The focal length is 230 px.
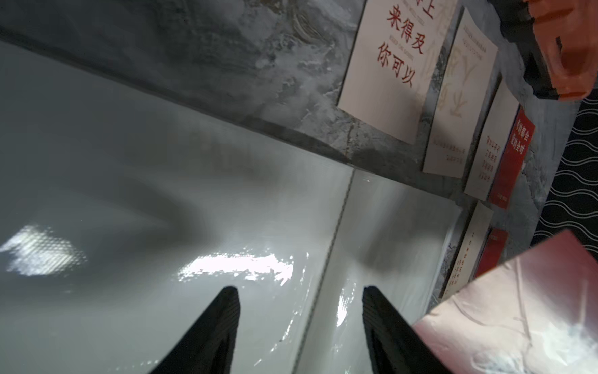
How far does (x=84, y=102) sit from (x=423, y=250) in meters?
0.260

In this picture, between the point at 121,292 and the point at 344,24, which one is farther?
the point at 344,24

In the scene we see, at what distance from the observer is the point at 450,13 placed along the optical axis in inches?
7.35

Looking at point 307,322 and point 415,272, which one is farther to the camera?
point 415,272

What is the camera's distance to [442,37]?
188mm

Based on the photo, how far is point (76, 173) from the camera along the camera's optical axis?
84mm

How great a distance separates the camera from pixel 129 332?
4.23 inches

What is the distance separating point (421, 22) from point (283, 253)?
19.5 centimetres

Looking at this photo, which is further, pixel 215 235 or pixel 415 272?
pixel 415 272

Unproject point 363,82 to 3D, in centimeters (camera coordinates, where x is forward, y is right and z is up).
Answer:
(15.3, 4.5, 6.8)

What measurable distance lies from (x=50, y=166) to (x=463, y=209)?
0.379 meters

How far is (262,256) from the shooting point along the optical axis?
0.437 ft

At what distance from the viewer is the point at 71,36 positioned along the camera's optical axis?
0.079 meters

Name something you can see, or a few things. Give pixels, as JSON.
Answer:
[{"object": "case", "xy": [576, 34]}]

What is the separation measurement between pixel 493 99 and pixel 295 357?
0.348 m

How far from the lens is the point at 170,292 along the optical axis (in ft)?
0.368

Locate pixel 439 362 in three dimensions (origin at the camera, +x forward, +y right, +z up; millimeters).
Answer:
(60, 36, -42)

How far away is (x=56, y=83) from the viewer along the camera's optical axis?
0.075 m
